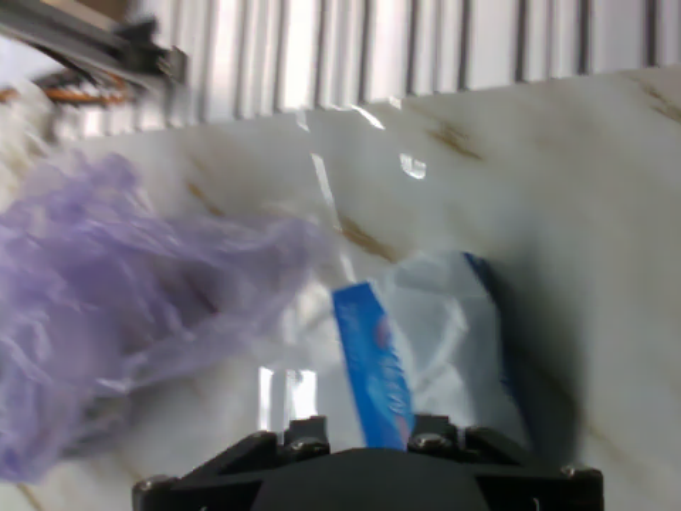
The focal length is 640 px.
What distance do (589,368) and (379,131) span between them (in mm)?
216

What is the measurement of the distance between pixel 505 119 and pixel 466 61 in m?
0.053

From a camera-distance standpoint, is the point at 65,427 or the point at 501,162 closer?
the point at 501,162

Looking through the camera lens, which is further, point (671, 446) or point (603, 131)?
point (603, 131)

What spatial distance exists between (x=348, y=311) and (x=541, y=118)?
17.3 centimetres

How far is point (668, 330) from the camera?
347mm

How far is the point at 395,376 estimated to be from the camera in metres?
0.376

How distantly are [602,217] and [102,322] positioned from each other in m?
0.332

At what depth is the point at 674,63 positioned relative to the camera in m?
0.362

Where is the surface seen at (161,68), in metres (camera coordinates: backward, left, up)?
(-0.568, 0.155, 0.162)

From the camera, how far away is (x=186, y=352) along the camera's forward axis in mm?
432

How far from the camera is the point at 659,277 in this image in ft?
1.159

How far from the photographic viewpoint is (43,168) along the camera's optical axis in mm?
486

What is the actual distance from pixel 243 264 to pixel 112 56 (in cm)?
22.8

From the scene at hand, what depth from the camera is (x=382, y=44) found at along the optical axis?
46.9 cm

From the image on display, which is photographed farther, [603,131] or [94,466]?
[94,466]

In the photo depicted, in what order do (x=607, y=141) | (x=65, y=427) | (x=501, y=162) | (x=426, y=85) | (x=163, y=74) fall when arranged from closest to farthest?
(x=607, y=141)
(x=501, y=162)
(x=426, y=85)
(x=65, y=427)
(x=163, y=74)

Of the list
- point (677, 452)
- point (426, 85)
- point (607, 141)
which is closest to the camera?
point (677, 452)

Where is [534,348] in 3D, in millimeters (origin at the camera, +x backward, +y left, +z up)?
(-385, -118, -57)

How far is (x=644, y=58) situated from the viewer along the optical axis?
37.1 cm

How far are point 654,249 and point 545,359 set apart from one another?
0.295 ft

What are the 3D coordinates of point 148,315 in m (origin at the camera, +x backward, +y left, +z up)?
(-0.478, 0.140, -0.044)

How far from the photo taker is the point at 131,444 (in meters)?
0.556
